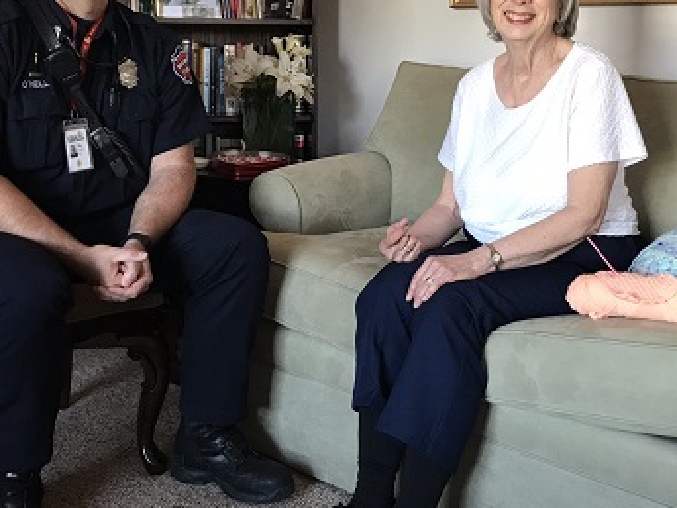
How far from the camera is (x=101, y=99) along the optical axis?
2105 mm

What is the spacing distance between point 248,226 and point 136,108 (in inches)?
13.5

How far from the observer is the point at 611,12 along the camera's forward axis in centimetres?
266

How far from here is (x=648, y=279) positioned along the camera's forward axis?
5.61ft

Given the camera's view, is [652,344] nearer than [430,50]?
Yes

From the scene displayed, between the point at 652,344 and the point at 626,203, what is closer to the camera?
the point at 652,344

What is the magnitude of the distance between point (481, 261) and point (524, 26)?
0.45m

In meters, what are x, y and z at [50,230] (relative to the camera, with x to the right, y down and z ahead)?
(-0.55, -0.05, 1.95)

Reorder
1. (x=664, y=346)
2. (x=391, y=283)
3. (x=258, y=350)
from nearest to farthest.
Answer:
(x=664, y=346)
(x=391, y=283)
(x=258, y=350)

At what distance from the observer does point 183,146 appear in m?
2.20

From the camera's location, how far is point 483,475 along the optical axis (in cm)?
183

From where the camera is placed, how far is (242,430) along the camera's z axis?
2295 mm

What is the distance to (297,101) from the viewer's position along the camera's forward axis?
3063 millimetres

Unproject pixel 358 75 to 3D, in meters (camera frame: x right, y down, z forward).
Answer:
(0.07, -0.59, 3.36)

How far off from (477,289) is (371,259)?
38 centimetres

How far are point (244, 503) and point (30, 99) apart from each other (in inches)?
35.7

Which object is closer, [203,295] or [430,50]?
[203,295]

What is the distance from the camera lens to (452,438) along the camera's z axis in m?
1.68

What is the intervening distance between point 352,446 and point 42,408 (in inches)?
23.9

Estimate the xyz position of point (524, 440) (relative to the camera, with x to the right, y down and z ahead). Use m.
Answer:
(0.32, 0.32, 1.74)

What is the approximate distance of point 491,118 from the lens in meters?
1.99

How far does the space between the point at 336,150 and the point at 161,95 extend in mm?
1348

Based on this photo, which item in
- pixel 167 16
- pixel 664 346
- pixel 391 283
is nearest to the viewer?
pixel 664 346
